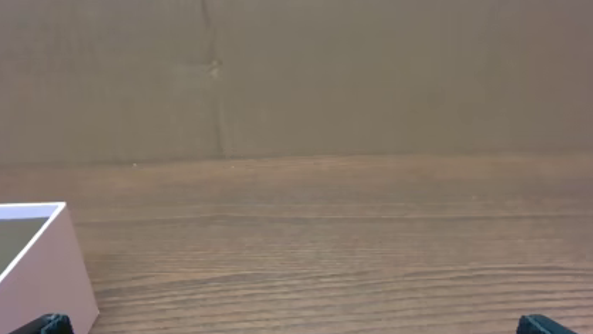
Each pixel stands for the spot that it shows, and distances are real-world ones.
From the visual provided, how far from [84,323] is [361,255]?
0.24 m

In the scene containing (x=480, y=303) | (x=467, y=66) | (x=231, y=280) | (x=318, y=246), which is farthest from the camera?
(x=467, y=66)

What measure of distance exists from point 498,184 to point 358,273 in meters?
0.25

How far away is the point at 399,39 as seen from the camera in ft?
1.86

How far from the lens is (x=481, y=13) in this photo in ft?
1.82

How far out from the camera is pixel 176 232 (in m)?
0.47

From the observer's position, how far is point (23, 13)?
0.55 meters

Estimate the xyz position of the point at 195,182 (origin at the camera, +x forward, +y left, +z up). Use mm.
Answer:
(578, 128, -20)

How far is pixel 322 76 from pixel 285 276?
0.28 meters

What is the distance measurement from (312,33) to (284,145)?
15.4 centimetres

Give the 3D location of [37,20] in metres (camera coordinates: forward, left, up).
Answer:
(0.557, 0.318, 0.179)

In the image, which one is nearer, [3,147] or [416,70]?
[416,70]

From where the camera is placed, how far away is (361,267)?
41.2 cm

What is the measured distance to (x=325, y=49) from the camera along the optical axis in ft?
1.89

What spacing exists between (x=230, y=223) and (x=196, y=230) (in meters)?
0.04

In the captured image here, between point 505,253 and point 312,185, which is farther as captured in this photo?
point 312,185

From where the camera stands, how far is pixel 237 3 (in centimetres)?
55.0

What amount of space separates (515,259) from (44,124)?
1.947 feet

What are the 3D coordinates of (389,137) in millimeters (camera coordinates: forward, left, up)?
(627, -125, 40)

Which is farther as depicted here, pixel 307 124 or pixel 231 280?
pixel 307 124

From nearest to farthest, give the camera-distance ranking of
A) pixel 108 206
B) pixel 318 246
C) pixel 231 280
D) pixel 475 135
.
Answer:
1. pixel 231 280
2. pixel 318 246
3. pixel 108 206
4. pixel 475 135

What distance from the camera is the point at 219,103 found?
0.60 m

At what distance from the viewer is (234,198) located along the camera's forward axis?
538 millimetres
